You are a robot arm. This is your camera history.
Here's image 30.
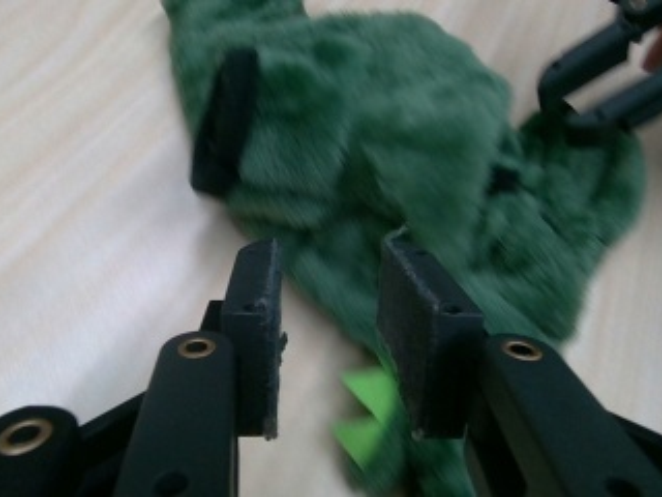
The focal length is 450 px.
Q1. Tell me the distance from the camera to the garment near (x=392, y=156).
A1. 16.3 centimetres.

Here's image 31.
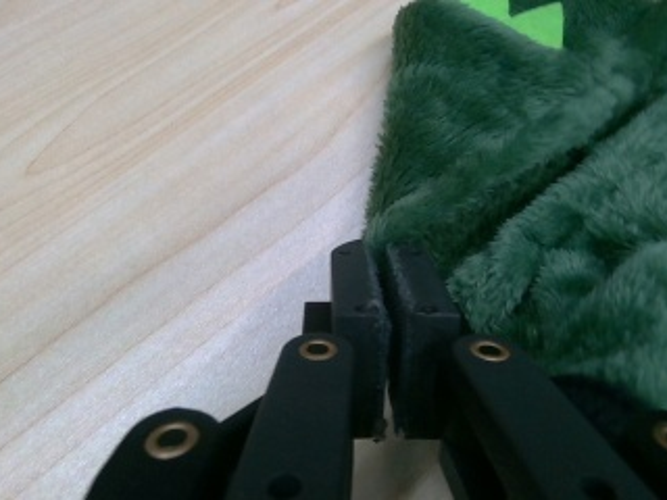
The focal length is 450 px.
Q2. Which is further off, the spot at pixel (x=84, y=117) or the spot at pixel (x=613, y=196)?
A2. The spot at pixel (x=84, y=117).

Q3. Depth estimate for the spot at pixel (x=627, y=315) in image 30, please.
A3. 21.8 centimetres.

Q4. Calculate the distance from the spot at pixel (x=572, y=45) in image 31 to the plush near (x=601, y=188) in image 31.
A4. 4.6 centimetres.

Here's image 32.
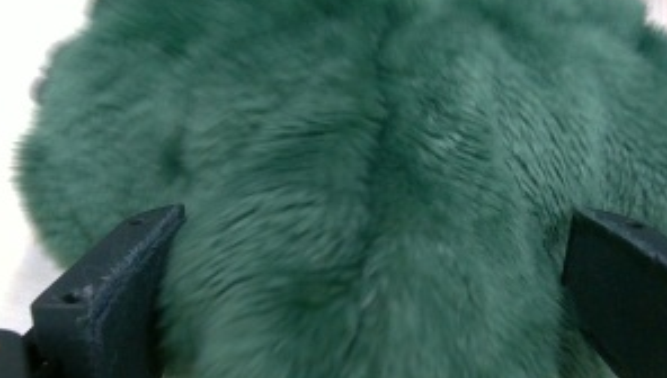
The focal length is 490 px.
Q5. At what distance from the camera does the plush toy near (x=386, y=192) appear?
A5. 7.9 centimetres.

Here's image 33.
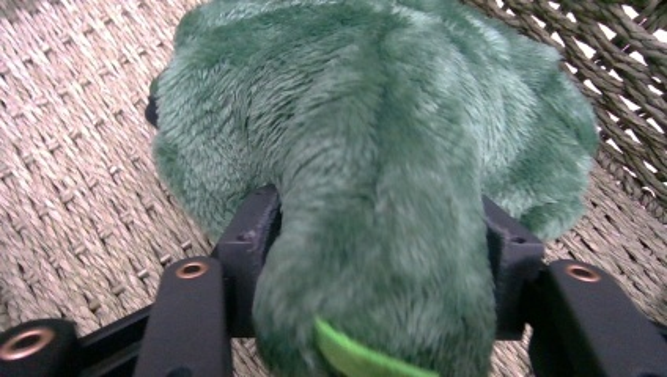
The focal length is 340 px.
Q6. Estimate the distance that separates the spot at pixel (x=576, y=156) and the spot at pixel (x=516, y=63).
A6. 3.3 centimetres.

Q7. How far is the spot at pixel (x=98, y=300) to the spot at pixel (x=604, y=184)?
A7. 23.5 centimetres.

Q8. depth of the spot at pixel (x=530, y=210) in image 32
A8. 8.4 centimetres.

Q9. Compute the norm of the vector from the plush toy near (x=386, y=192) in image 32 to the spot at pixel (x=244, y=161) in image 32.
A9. 2.5 centimetres.

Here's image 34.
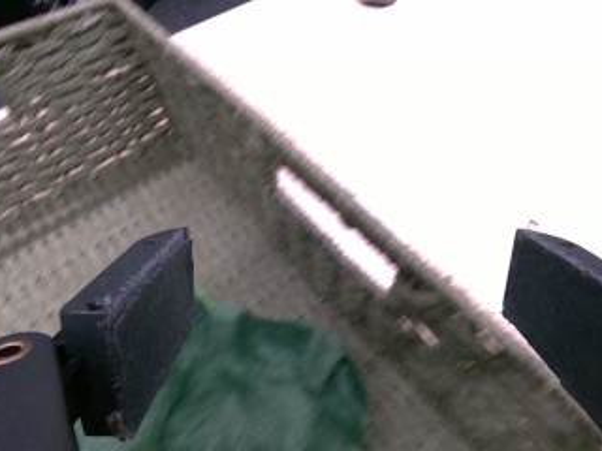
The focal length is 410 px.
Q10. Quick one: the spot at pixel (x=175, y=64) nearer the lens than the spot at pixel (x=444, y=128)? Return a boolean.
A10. True

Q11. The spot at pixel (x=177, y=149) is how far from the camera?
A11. 32.8 centimetres.

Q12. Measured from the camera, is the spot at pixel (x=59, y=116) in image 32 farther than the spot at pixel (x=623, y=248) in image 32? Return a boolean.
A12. True

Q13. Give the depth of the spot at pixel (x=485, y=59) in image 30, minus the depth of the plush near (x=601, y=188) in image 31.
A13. 19.2 centimetres.

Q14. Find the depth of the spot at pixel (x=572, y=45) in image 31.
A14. 11.4 centimetres.

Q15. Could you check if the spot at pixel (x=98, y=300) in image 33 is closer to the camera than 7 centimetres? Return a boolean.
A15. False

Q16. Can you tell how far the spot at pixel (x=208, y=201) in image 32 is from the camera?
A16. 8.3 centimetres.

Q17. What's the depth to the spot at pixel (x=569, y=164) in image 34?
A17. 32.1 centimetres.

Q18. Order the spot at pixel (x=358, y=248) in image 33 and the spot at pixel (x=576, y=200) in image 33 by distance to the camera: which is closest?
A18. The spot at pixel (x=358, y=248) in image 33.

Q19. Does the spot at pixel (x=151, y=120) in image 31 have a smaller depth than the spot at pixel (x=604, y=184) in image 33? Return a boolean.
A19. True

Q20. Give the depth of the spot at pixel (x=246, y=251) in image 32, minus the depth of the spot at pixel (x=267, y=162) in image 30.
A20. -9.0 centimetres.

